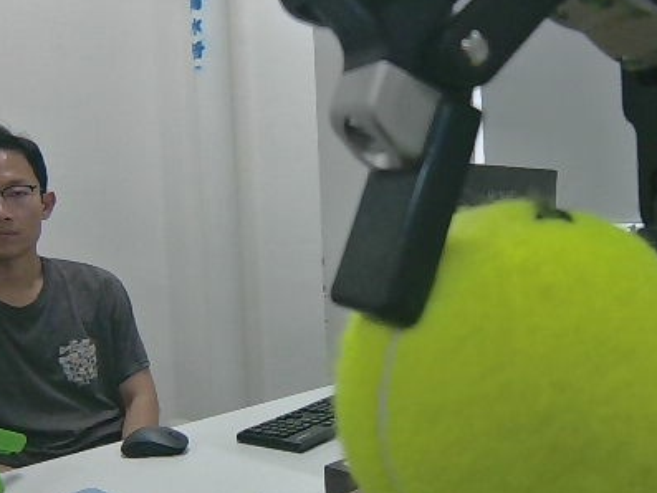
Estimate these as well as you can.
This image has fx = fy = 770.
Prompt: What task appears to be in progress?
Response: Grasping a tennis ball

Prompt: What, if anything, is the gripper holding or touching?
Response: The gripper appears to be holding or touching a bright yellow-green tennis ball.

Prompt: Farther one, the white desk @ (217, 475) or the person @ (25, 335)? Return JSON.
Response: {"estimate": "person"}

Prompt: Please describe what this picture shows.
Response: A black gripper is at a bright yellow-green tennis ball in the foreground, while a man in glasses and a dark T-shirt sits behind a white desk with a black mouse and keyboard.

